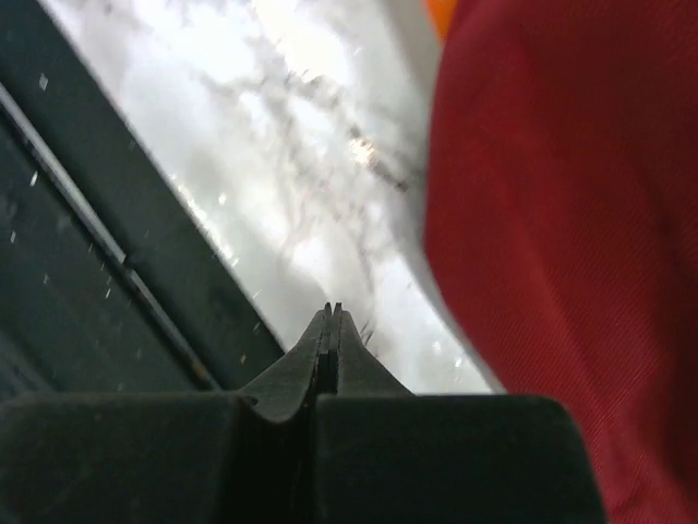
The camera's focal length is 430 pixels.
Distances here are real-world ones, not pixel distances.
Q1. Report the point-to-point distance between pixel (273, 202) and pixel (40, 287). Reply in plain English.
A1. They're about 9.0 cm apart.

Q2. I want to know how far pixel (63, 300) is from pixel (399, 427). Reply in plain English.
A2. Around 16.5 cm.

Q3. Could you figure out which of pixel (399, 427) and pixel (360, 128) is farther away? Reply in plain English.
A3. Probably pixel (360, 128).

